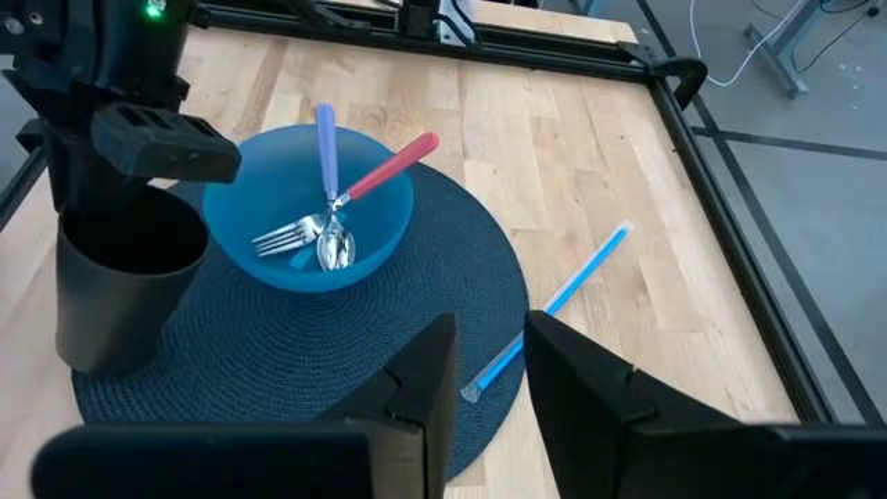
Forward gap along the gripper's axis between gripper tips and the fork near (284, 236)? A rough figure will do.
30cm

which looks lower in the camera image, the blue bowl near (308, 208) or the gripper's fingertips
the gripper's fingertips

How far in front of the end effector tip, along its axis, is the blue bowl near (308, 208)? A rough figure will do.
34cm

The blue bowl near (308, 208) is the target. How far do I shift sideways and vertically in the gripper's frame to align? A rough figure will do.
15cm to the left, 6cm down

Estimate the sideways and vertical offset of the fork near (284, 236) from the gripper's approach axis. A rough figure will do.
16cm to the left, 8cm down

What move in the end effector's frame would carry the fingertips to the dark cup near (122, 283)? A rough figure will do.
19cm to the left, 5cm down, 14cm forward

